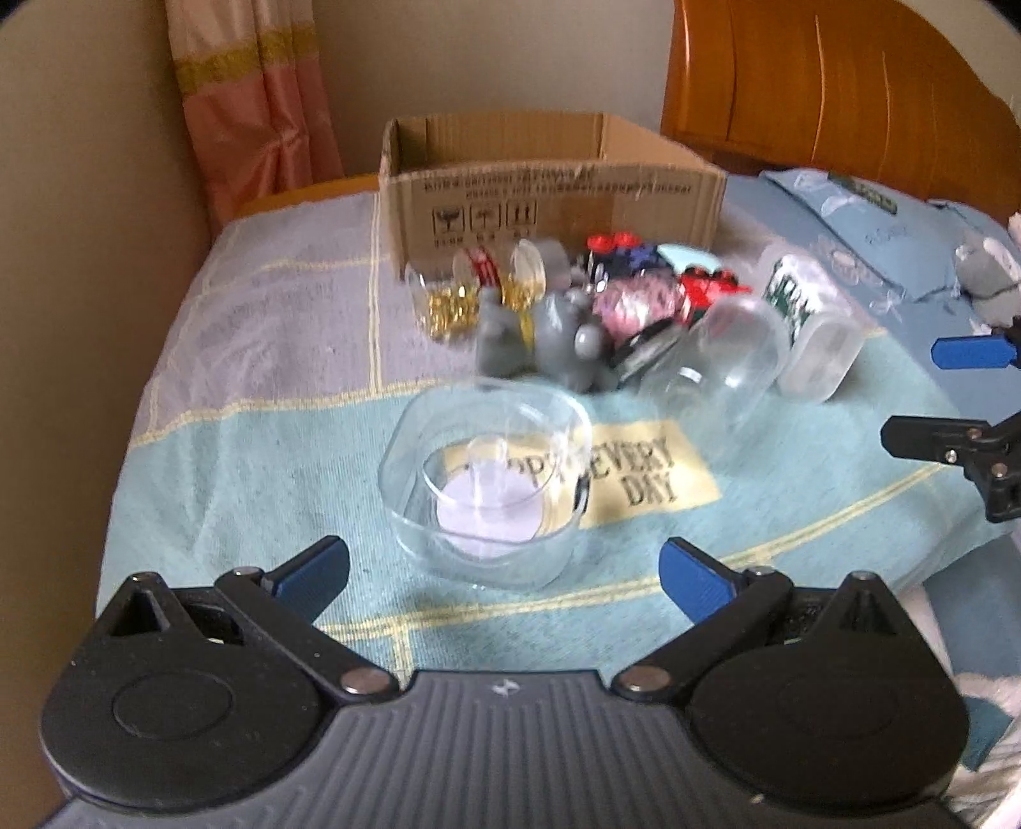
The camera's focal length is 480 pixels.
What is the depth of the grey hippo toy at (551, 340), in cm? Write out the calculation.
True size ~ 6.2 cm
Edge pixels: (476, 339), (607, 341)
Size in the image = sqrt((607 - 476)**2 + (341 - 339)**2) = 131 px
Distance from the camera = focal length * true size / size in the image = 480 * 6.2 / 131 = 22.7 cm
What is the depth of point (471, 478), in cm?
20.6
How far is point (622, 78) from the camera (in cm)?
81.8
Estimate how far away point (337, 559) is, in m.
0.132
